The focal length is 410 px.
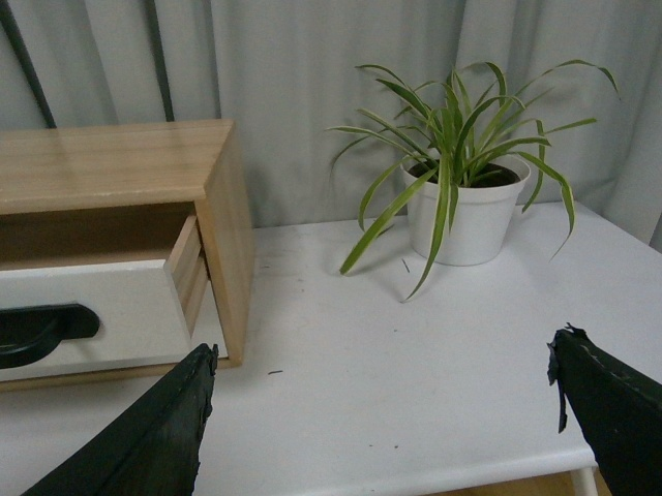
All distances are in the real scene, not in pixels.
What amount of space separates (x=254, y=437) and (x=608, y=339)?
1.330 ft

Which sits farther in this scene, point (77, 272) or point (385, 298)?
point (385, 298)

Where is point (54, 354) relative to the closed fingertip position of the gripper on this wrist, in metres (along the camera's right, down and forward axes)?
(-0.202, 0.049, 0.185)

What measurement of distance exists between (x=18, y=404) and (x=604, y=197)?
0.926m

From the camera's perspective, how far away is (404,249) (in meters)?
0.654

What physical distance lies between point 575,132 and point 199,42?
1.994 feet

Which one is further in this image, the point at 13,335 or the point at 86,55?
the point at 86,55

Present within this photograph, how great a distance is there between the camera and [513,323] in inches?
19.59

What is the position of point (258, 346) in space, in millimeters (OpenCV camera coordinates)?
(-85, 109, 477)

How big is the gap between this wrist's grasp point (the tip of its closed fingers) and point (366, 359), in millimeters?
368

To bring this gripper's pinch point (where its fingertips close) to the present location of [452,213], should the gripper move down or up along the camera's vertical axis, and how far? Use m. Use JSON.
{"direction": "up", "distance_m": 0.069}

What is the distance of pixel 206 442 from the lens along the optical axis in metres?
0.371

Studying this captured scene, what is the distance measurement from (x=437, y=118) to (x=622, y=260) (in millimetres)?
347

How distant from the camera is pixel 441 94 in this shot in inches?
25.05

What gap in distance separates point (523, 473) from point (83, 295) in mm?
370

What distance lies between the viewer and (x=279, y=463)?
352mm

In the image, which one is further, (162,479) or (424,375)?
(424,375)

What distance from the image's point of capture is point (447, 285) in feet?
1.864

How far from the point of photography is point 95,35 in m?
0.525

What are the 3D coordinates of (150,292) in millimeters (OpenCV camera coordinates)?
(-118, 26, 268)

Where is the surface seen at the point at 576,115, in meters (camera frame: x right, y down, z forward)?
(0.400, -0.225, 0.666)

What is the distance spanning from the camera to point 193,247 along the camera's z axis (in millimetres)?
336

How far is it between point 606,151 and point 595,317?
36.8 cm

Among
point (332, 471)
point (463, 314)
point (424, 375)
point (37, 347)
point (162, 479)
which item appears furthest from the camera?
point (463, 314)

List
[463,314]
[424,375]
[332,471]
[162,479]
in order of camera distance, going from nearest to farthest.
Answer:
[162,479]
[332,471]
[424,375]
[463,314]

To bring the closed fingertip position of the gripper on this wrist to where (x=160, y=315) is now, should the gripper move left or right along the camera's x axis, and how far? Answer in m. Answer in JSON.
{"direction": "left", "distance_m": 0.123}

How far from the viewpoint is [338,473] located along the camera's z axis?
1.123 ft
